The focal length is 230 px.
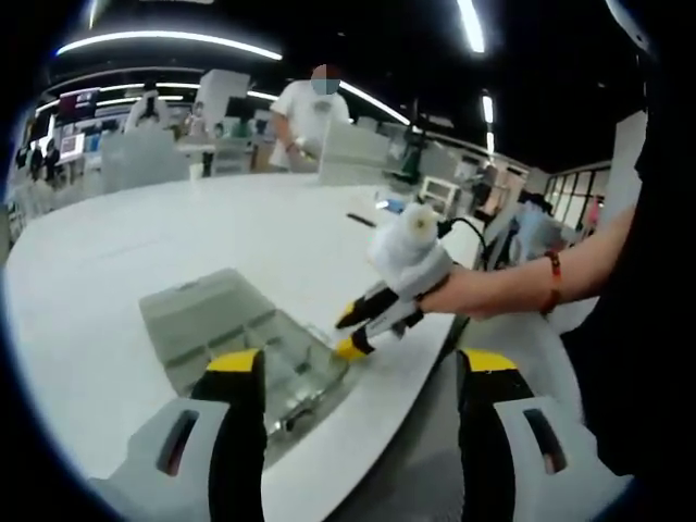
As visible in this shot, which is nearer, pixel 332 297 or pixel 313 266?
pixel 332 297

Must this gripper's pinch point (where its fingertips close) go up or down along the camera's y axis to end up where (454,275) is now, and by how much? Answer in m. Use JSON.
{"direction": "up", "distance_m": 0.028}

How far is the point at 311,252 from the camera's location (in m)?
0.51

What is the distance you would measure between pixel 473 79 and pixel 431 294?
4.32 m

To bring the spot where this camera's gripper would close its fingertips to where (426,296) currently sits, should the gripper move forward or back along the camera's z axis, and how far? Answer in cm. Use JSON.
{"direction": "forward", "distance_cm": 10.2}

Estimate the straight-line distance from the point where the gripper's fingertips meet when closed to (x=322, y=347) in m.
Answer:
0.13

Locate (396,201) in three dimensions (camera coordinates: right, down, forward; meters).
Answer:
(0.197, -0.265, 1.160)

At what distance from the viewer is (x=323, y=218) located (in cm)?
74.5

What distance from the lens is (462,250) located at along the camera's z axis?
79.8 cm

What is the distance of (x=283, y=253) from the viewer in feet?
1.57

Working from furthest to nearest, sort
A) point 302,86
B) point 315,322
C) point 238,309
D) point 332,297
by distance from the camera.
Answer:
point 302,86 → point 332,297 → point 315,322 → point 238,309

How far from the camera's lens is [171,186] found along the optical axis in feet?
2.38

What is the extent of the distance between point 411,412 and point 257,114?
15.209 ft

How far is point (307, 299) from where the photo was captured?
36.8cm

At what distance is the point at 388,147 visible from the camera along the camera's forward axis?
1.61 meters

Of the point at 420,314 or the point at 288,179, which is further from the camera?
the point at 288,179

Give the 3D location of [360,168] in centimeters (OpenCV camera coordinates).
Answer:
(1.6, -55.5, 143.6)

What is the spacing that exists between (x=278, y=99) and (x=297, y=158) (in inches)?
19.26

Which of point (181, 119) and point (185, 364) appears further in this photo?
point (181, 119)

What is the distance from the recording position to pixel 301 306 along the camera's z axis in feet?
1.15

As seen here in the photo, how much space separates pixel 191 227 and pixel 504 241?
3031 millimetres

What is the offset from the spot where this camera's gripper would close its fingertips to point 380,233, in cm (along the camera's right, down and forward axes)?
(2.5, -7.1, 10.8)

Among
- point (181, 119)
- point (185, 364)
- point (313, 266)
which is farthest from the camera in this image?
point (181, 119)

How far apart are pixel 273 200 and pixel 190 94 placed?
4797 millimetres

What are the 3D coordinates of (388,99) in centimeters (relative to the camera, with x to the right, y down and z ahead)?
(69.7, -348.3, 437.6)

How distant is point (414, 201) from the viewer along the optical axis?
1251mm

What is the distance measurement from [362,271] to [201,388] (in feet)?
1.43
